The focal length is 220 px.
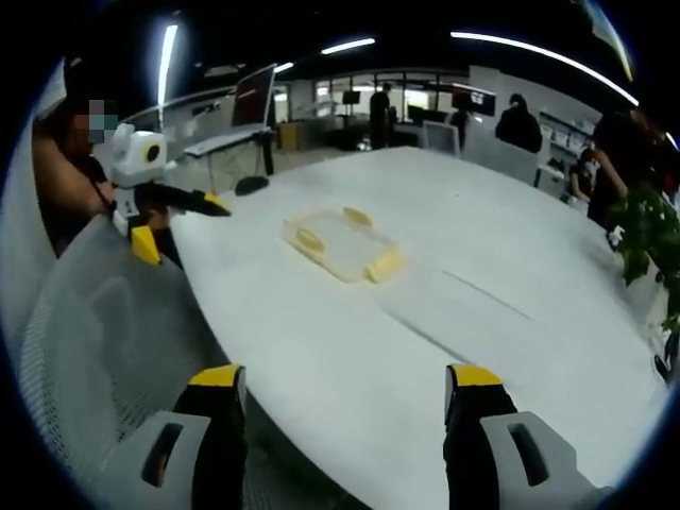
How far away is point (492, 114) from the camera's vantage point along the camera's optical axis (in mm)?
2189

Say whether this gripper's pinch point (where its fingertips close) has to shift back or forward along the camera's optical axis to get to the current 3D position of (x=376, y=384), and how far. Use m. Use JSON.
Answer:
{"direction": "forward", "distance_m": 0.045}

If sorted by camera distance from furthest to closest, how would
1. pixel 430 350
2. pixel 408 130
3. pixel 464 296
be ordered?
pixel 408 130 → pixel 464 296 → pixel 430 350

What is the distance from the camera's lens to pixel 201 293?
256 millimetres

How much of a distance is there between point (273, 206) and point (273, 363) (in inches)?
14.01

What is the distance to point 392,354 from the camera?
0.195m

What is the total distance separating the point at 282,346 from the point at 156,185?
268mm

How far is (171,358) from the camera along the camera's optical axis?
178mm

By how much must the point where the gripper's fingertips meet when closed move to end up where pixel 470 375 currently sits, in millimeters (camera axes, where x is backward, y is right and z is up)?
(47, 46, 4)

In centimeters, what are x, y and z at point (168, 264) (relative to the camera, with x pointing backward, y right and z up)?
(-28.5, -28.4, -0.4)

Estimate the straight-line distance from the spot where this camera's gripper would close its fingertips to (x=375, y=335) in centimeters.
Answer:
9.0

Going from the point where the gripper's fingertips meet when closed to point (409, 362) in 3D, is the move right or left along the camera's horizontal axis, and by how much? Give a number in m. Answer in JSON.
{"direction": "right", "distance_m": 0.050}

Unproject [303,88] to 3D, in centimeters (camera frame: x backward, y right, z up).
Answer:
(-434.0, -99.8, 433.0)

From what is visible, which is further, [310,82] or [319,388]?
[310,82]

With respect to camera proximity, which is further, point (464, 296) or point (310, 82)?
point (310, 82)

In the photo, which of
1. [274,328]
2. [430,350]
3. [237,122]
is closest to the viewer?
[430,350]

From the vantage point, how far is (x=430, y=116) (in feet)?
12.033

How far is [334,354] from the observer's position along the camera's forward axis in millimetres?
198

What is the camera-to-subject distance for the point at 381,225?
15.14 inches

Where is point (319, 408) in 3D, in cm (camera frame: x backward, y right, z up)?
(-15.5, -2.0, -12.0)

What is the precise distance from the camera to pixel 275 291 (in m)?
0.262

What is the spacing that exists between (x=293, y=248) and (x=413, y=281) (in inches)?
7.08

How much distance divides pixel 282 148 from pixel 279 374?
531.1 cm

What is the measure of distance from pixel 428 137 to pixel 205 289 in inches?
97.27

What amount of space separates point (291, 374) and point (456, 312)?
187 millimetres

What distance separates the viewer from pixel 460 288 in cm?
26.0

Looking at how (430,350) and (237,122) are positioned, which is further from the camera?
(237,122)
